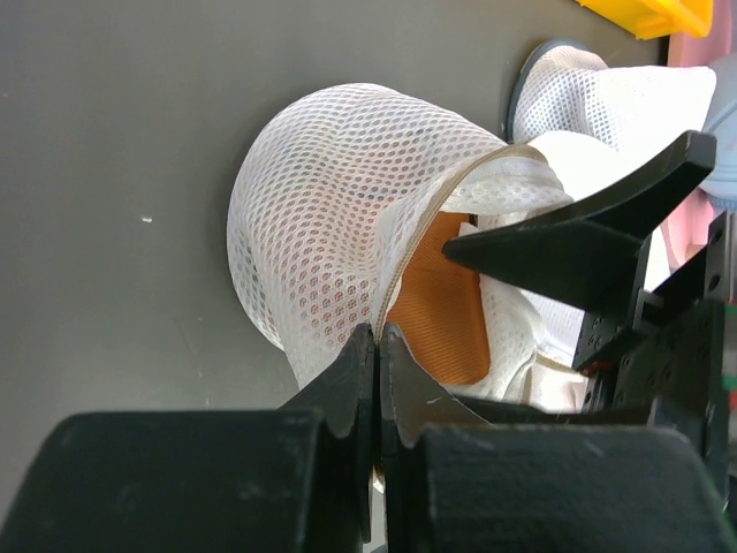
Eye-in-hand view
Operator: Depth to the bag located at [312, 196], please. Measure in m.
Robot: 0.188 m
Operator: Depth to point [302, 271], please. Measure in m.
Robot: 0.170 m
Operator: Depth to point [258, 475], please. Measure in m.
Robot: 0.032 m
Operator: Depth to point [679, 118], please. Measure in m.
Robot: 0.323 m
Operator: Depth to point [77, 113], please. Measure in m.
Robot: 0.181 m
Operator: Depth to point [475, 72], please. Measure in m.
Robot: 0.332 m
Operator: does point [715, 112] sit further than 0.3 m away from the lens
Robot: yes
